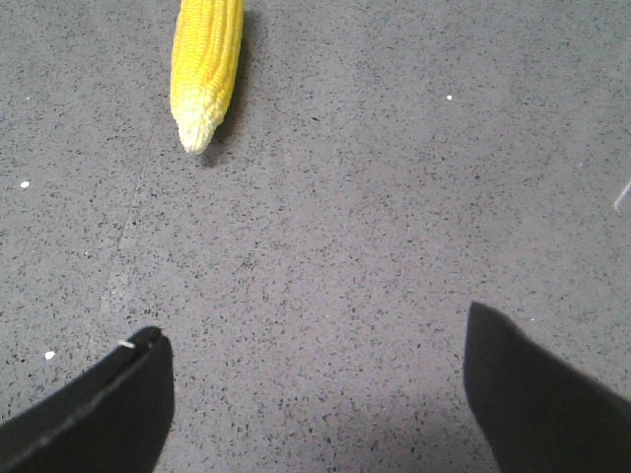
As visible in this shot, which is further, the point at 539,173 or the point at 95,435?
the point at 539,173

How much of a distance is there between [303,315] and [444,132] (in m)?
0.17

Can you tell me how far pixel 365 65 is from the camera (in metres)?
0.40

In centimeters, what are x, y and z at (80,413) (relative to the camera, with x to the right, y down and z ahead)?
(-3.7, 3.0, 7.7)

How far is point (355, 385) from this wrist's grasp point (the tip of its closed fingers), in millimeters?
154

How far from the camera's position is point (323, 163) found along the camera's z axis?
1.128ft

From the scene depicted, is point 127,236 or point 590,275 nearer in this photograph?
point 590,275

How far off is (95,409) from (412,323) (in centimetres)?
22.0

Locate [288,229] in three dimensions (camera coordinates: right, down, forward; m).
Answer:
(-0.016, 0.003, 0.314)

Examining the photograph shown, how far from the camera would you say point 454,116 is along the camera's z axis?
365 millimetres

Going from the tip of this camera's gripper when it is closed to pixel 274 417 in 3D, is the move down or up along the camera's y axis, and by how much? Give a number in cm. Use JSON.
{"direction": "down", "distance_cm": 6.8}

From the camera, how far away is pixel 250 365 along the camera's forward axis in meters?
0.27

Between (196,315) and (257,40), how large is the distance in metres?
0.25

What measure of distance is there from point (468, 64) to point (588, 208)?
0.499ft

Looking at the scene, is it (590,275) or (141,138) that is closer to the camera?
(590,275)

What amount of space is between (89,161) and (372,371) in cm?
24.5

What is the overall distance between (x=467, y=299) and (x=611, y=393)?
20.9cm

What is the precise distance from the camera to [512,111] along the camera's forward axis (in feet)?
1.20

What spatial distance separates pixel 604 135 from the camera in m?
0.35

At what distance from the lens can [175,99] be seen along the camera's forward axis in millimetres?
334

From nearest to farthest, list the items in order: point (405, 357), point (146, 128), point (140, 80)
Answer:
point (405, 357) < point (146, 128) < point (140, 80)

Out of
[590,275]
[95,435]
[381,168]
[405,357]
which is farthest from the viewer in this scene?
[381,168]

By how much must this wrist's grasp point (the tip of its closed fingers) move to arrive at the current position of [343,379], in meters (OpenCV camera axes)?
(0.014, 0.051, 0.145)

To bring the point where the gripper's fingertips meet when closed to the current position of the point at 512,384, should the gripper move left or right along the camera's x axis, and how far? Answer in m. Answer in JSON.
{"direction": "right", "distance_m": 0.035}

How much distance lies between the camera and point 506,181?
0.33m

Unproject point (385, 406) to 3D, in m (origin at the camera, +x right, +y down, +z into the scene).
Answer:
(0.038, 0.094, 0.254)

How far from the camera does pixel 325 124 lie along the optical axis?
36.4 centimetres
